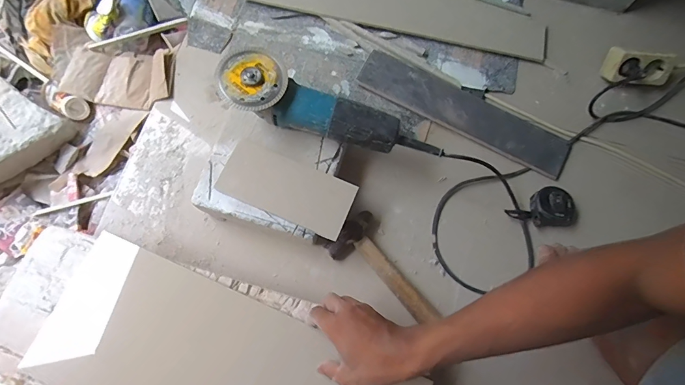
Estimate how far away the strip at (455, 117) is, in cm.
68.2
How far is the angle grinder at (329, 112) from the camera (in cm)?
55.9
